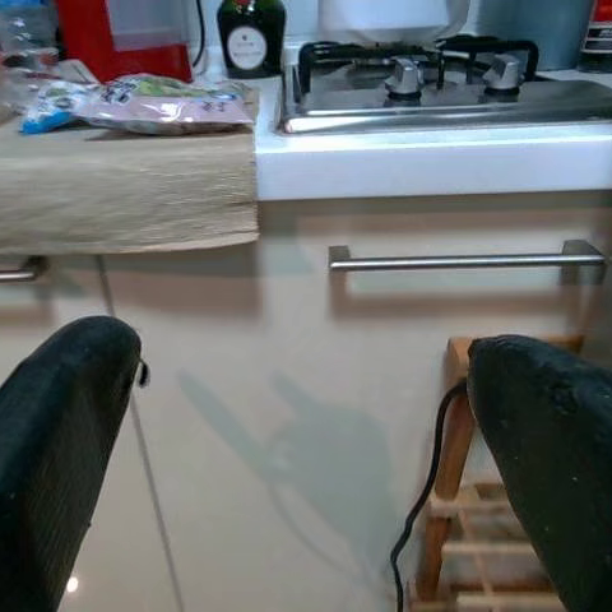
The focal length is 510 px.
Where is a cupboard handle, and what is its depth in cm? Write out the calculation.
Pixel: (578, 254)
Opposite edges: (329, 260), (599, 253)
Apparent span = √((599 - 329)² + (260 - 253)²) = 270 px
Real span ≈ 19.3 cm
Depth = focal length × real span / apparent span = 510 × 19.3 / 270 = 36.5 cm
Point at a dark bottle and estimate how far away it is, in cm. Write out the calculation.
Pixel: (253, 24)
Opposite edges: (221, 39), (282, 39)
Apparent span = 282 - 221 = 61 px
Real span ≈ 8.6 cm
Depth = focal length × real span / apparent span = 510 × 8.6 / 61 = 71.9 cm
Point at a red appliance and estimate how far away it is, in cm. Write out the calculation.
Pixel: (119, 37)
Opposite edges: (64, 40), (185, 40)
Apparent span = 185 - 64 = 121 px
Real span ≈ 15.6 cm
Depth = focal length × real span / apparent span = 510 × 15.6 / 121 = 65.8 cm
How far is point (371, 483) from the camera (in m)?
0.52
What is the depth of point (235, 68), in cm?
73.2
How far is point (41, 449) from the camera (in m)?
0.06
